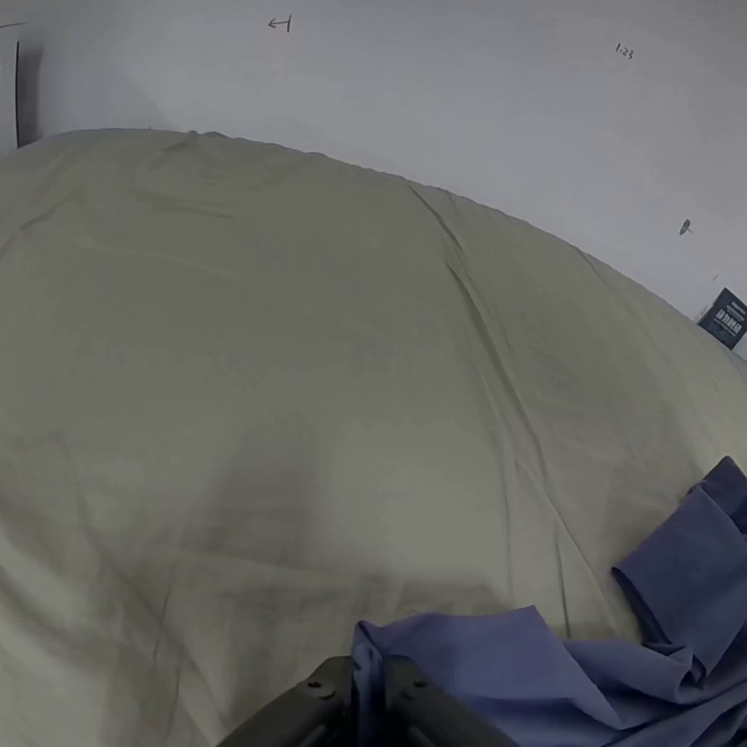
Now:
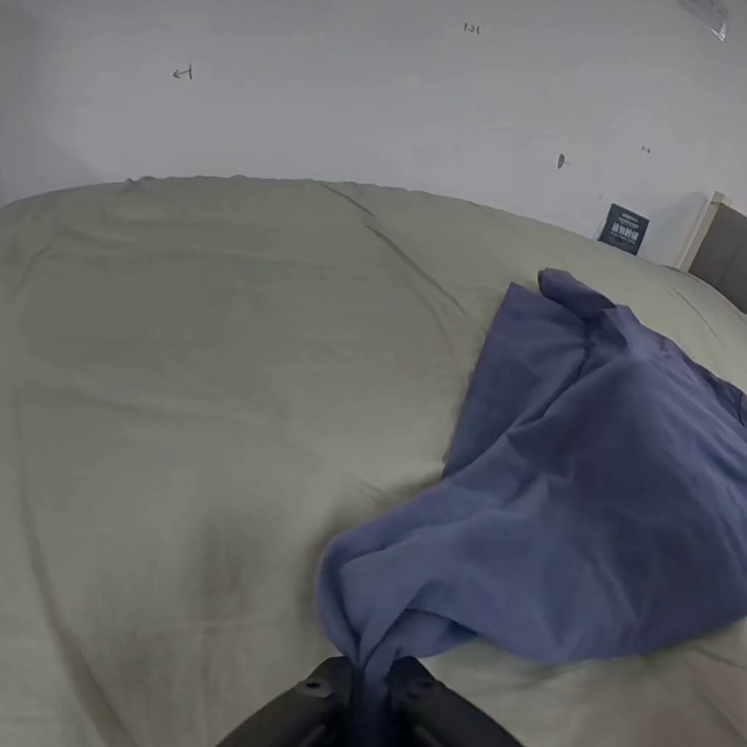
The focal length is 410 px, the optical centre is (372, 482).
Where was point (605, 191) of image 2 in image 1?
[720, 274]
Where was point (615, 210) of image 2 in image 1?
[725, 296]
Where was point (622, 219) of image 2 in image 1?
[729, 307]
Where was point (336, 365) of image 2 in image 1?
[319, 583]
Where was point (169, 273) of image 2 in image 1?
[146, 304]
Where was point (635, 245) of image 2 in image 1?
[735, 338]
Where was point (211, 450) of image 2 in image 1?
[94, 722]
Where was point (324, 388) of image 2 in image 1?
[285, 637]
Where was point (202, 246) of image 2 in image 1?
[214, 259]
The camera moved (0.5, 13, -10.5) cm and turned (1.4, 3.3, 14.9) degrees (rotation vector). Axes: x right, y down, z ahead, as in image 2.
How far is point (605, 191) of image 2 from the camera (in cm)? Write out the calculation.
Same point in image 1: (720, 274)
Lens distortion: too large to triangulate
Estimated depth ≈ 89.2 cm
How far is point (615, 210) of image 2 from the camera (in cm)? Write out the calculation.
Same point in image 1: (725, 296)
Lens distortion: too large to triangulate
Estimated depth ≈ 93.7 cm
